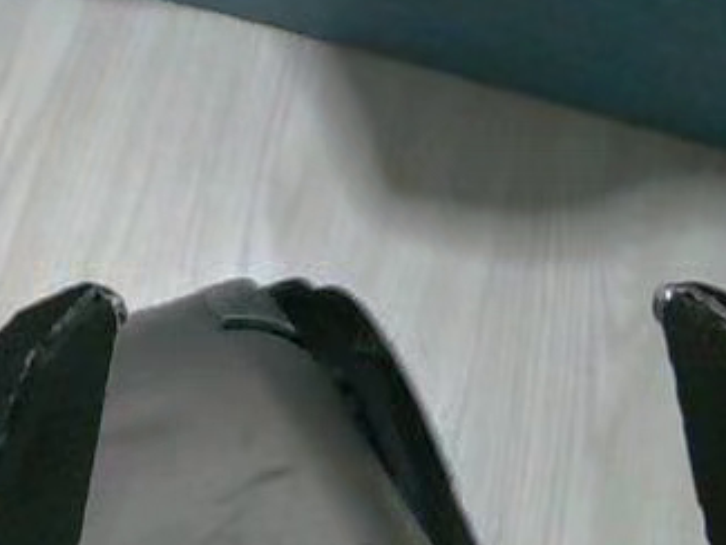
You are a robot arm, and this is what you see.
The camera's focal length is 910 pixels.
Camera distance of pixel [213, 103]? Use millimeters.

Approx. 472 millimeters

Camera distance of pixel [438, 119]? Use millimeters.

Approx. 492 millimeters

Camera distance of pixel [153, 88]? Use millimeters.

Approx. 468 millimeters

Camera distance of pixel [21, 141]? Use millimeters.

Approx. 453 millimeters

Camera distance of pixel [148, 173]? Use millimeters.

Approx. 459 millimeters

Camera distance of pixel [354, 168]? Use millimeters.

Approx. 478 millimeters

